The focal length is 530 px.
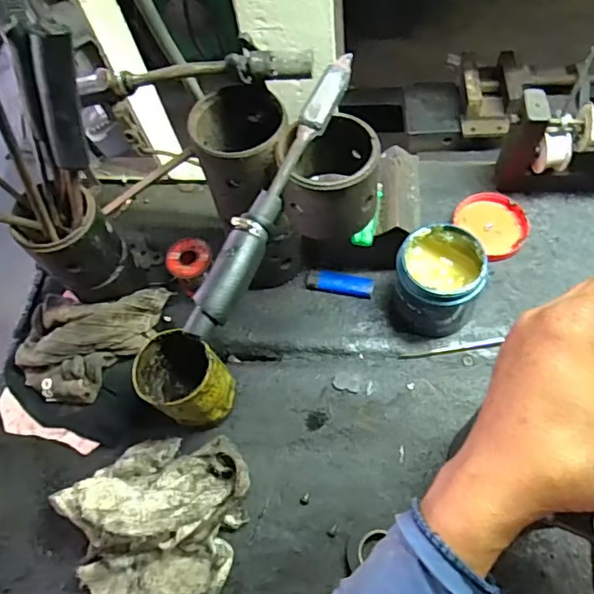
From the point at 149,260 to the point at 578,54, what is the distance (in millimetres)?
1907

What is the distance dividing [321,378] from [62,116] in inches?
14.28

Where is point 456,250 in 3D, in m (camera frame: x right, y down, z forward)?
(0.171, -0.050, 0.563)

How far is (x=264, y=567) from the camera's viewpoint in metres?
0.53

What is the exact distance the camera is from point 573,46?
1.89 metres

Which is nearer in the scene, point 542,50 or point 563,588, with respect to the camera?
point 563,588

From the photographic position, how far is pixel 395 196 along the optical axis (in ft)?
1.95

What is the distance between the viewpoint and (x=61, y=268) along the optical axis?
539 mm

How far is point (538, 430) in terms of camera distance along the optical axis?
0.770 ft

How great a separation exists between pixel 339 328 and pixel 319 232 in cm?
16.7

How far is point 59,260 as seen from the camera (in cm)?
52.7

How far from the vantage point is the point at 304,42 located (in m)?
0.72

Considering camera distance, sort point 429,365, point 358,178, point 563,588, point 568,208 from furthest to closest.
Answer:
point 568,208, point 429,365, point 563,588, point 358,178

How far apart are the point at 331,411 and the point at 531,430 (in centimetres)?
36.5

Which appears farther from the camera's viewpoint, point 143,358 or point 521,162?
point 521,162

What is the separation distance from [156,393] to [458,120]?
745 mm

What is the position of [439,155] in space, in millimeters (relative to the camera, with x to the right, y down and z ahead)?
(271, -270, 996)

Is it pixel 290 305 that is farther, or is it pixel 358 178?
pixel 290 305

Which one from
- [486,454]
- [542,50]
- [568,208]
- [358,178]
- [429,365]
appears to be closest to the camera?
[486,454]

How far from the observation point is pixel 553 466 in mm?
229

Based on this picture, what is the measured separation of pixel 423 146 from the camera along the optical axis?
0.99 meters

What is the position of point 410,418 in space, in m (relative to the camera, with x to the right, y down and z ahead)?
(0.122, 0.130, 0.572)

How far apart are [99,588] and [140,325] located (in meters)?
0.26
